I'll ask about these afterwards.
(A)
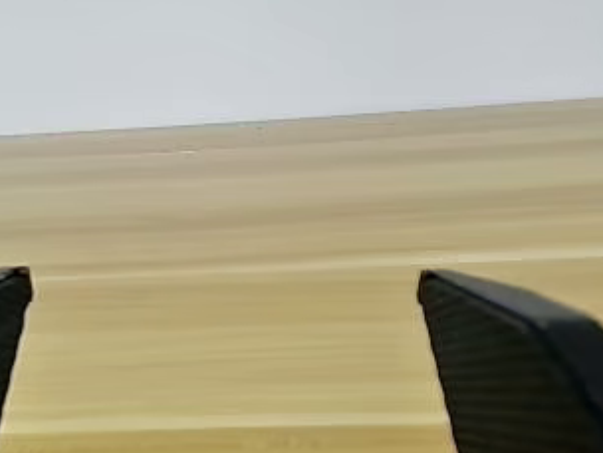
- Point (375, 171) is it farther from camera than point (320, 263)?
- Yes.
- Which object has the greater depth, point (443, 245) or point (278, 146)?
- Point (278, 146), by depth.
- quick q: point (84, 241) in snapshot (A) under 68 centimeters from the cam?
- Yes.
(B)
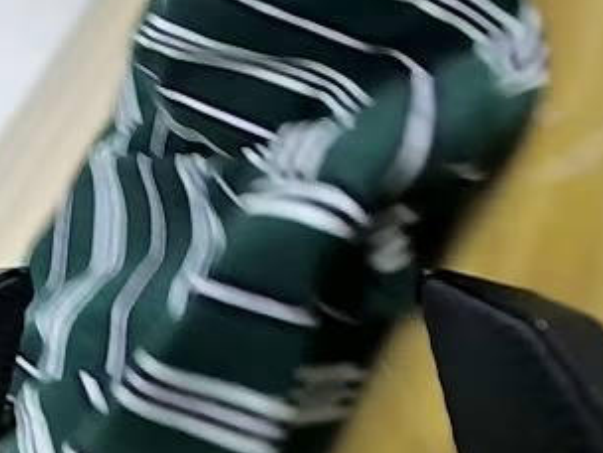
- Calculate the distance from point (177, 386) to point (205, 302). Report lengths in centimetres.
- approx 2.0 centimeters
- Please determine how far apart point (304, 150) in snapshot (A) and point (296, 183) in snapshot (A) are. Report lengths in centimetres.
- ~8.1 centimeters
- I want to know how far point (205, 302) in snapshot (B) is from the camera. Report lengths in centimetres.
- Depth: 13.3 centimeters.
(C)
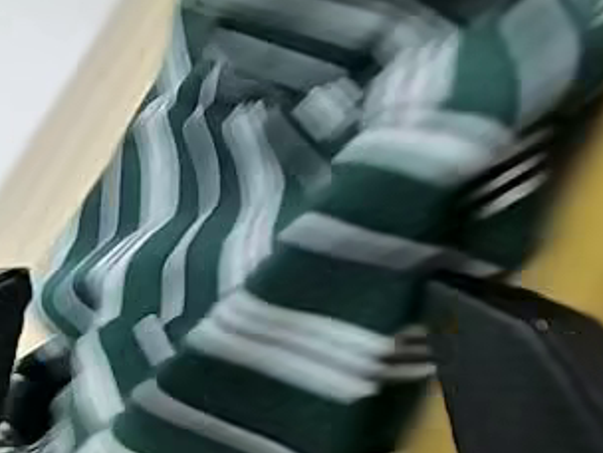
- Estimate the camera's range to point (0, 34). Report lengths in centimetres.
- The camera is 61.7 centimeters from point (0, 34).
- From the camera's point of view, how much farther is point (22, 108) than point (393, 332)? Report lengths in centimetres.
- It's 52.6 centimeters farther away.
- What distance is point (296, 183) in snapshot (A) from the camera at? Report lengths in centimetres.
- Close to 42.7 centimeters.
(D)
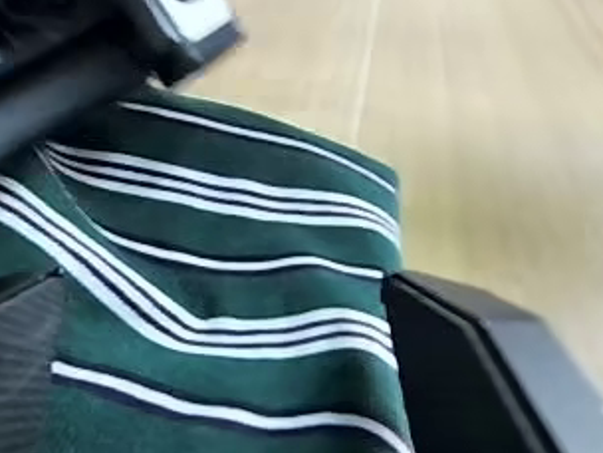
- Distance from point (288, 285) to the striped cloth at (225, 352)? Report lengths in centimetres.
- Best guess: 2.3 centimeters.
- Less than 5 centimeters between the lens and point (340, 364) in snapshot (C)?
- No.
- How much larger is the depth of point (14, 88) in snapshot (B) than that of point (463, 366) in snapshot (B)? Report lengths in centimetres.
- It's 56.3 centimeters deeper.
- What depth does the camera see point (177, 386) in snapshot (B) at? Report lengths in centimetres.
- Depth: 13.4 centimeters.
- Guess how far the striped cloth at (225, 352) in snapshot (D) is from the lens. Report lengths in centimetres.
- Estimated at 11.7 centimeters.
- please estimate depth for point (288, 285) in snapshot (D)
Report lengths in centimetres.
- The camera is 13.3 centimeters from point (288, 285) in snapshot (D).
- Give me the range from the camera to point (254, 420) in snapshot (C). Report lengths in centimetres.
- Close to 11.6 centimeters.
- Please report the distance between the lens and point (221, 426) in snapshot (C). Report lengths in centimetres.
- About 11.8 centimeters.
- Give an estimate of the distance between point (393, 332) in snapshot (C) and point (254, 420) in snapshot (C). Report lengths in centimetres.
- It comes to 3.2 centimeters.
